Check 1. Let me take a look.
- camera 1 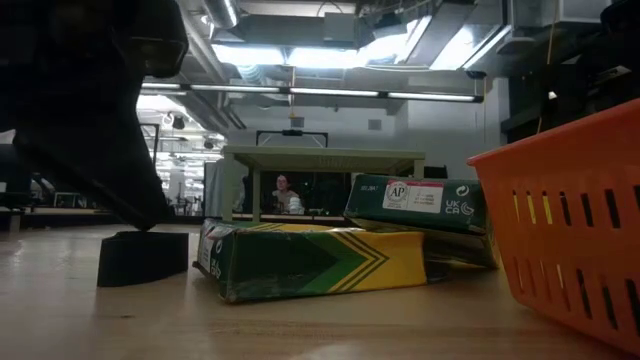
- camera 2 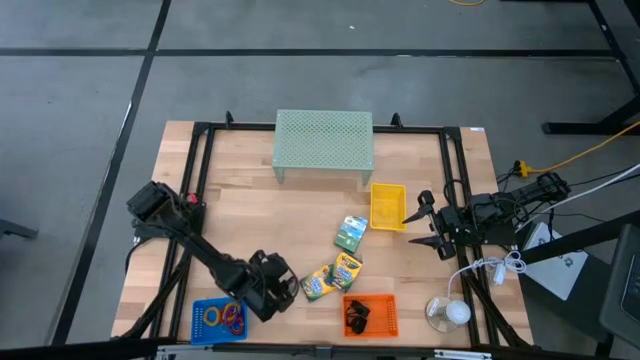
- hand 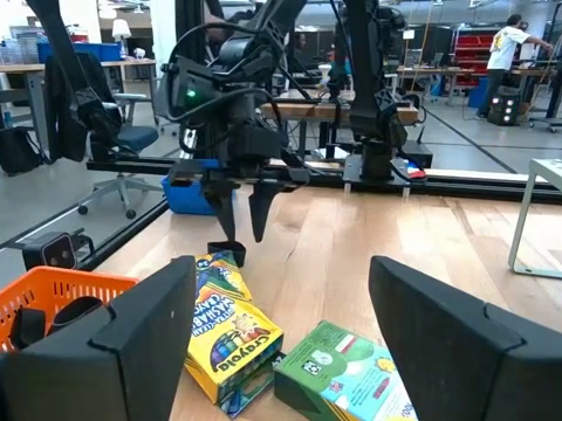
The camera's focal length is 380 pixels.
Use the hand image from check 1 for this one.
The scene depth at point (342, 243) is 53.9 cm.
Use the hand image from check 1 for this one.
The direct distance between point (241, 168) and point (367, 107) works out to 34.0 cm.
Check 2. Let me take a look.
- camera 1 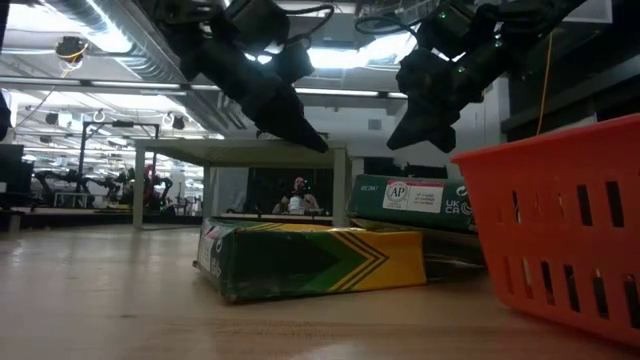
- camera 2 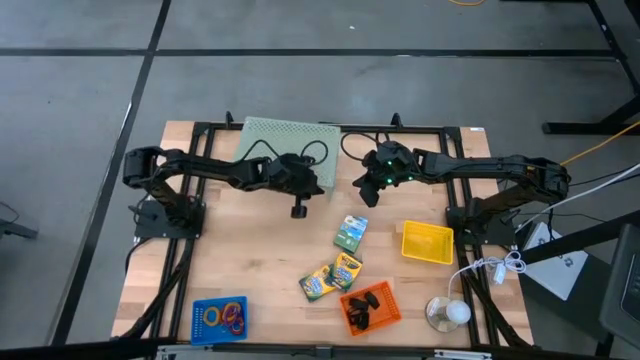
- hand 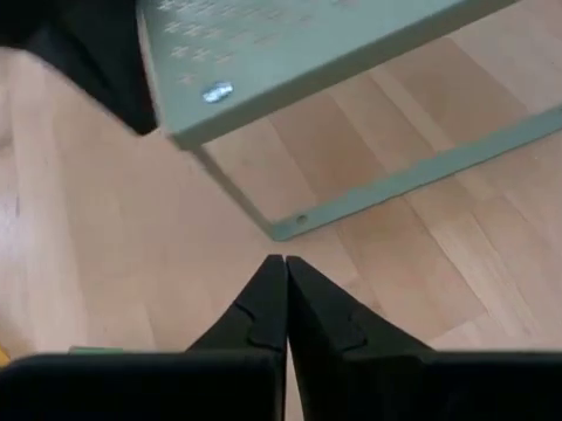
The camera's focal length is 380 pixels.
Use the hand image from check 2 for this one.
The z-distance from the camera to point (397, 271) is 22.8 cm.
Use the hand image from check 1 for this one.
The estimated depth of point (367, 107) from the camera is 69.0 cm.
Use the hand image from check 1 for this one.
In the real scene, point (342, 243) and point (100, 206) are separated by 271.4 cm, point to point.
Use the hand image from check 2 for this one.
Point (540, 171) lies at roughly 23.1 cm from the camera.
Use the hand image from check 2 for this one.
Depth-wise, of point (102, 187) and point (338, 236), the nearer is point (338, 236).
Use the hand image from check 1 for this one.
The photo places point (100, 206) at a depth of 281.6 cm.
